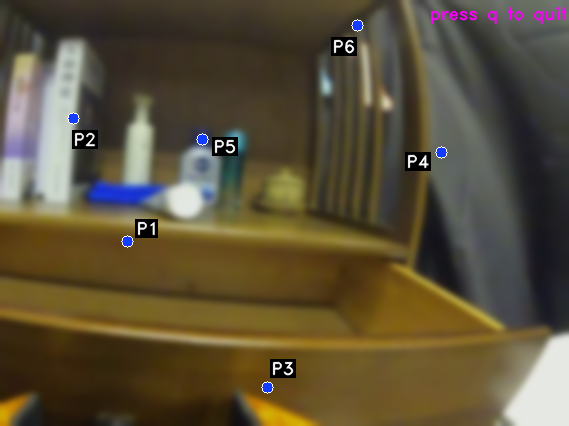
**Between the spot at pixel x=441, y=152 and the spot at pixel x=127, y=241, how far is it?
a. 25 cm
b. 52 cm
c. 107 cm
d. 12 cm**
c

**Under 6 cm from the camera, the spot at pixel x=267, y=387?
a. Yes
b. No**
b

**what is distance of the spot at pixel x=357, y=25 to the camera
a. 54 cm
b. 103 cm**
a

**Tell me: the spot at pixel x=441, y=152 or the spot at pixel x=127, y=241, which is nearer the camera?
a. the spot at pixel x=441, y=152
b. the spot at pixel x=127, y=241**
b

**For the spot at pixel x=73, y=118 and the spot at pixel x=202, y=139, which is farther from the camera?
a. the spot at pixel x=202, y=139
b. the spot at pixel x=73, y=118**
a

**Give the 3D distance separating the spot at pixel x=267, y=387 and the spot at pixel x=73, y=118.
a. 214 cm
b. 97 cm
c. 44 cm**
c

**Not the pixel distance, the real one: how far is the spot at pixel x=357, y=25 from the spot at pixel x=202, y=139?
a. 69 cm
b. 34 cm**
b

